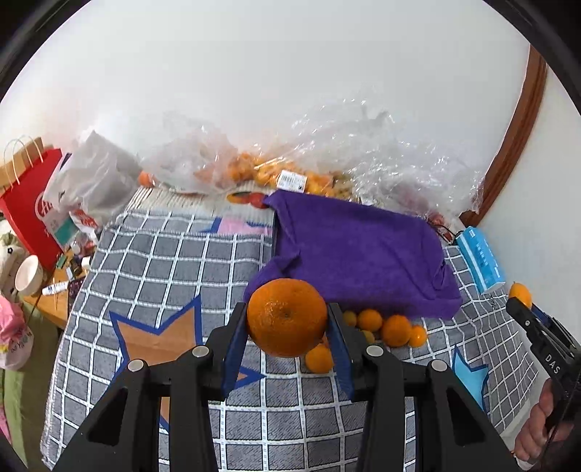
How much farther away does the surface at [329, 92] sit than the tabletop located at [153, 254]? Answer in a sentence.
Depth-wise, the surface at [329, 92] exceeds the tabletop located at [153, 254] by 3.2in.

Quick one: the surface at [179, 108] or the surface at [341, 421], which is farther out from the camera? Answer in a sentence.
Comparing the surface at [179, 108] and the surface at [341, 421], the more distant object is the surface at [179, 108].

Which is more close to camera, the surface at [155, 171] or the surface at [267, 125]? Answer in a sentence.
Measured from the camera, the closer of the surface at [155, 171] and the surface at [267, 125] is the surface at [155, 171].

